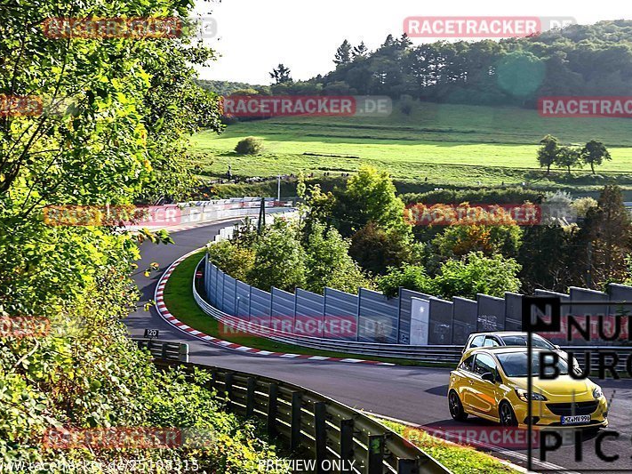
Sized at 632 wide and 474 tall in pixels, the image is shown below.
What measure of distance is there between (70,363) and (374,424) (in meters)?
4.20

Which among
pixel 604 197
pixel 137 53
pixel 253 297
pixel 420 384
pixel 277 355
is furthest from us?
pixel 604 197

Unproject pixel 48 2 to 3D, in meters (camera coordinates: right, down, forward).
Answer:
(-3.16, -2.77, 9.57)

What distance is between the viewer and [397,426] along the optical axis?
1641 cm

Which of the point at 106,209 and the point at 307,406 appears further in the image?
the point at 307,406

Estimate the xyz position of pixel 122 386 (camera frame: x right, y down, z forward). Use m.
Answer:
(-2.49, 1.92, 10.41)

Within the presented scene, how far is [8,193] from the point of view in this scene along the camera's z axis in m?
10.3

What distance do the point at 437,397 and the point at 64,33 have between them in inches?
533

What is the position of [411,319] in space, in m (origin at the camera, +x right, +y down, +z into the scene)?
(3.78, 3.28, 32.33)

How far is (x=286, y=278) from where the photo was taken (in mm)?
47577

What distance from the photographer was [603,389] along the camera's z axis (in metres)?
19.2

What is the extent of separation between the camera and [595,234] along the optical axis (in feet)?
175

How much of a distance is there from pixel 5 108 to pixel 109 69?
4.63 ft

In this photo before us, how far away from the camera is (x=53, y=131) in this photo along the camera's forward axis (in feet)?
33.6

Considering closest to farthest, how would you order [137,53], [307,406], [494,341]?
[137,53]
[307,406]
[494,341]

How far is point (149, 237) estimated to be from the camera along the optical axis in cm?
1232

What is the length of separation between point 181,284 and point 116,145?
48.0 m

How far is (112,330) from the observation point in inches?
592

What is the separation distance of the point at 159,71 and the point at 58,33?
13.0 m

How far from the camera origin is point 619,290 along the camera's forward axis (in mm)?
24262

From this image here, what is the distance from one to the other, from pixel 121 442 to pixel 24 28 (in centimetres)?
564

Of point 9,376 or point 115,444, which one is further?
point 115,444

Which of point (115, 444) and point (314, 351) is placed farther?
point (314, 351)
